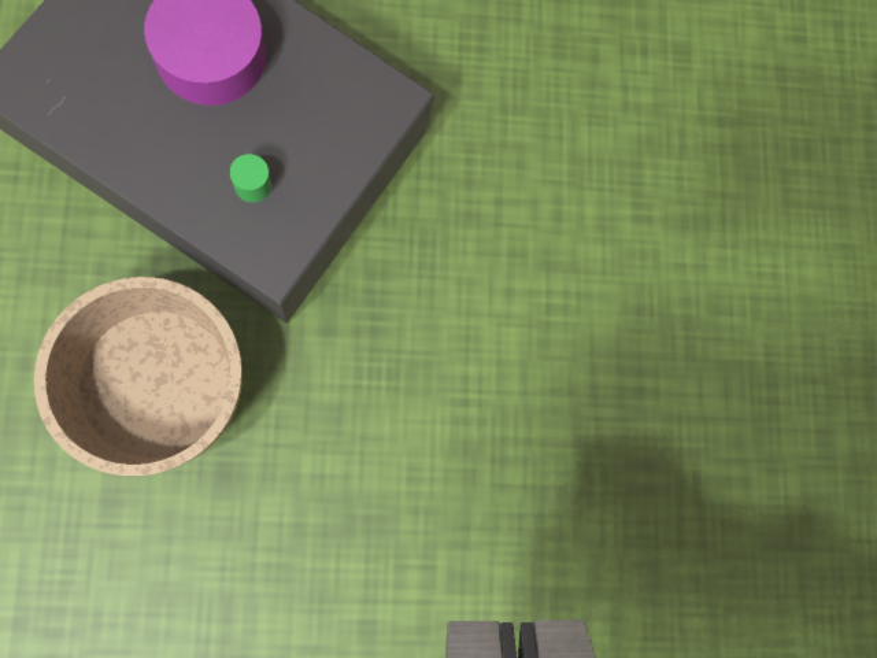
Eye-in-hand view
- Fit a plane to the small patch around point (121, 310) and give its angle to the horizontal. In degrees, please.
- 81°
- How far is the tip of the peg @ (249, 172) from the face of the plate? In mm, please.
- 7 mm
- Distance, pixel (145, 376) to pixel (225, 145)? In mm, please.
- 51 mm
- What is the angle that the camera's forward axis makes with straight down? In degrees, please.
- 12°
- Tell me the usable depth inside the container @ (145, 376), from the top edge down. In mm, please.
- 15 mm
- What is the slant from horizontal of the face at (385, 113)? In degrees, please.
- 0°
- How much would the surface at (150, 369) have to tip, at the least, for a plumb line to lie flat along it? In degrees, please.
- 90°
